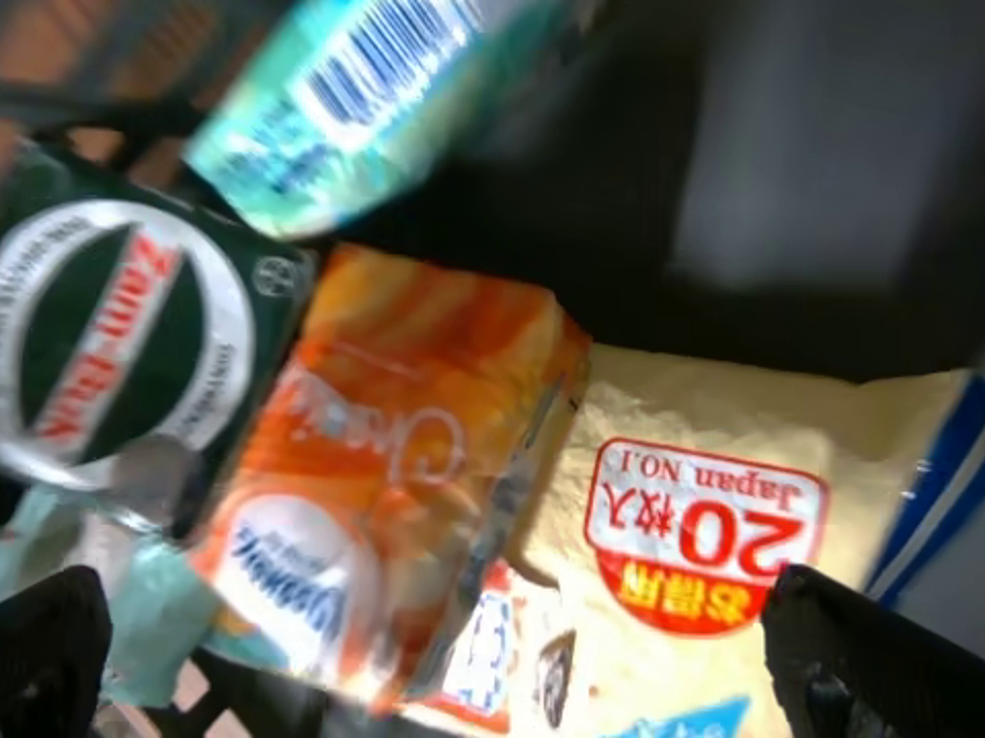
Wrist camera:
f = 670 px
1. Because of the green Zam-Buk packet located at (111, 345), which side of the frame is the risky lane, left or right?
left
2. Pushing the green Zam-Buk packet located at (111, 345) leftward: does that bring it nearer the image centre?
no
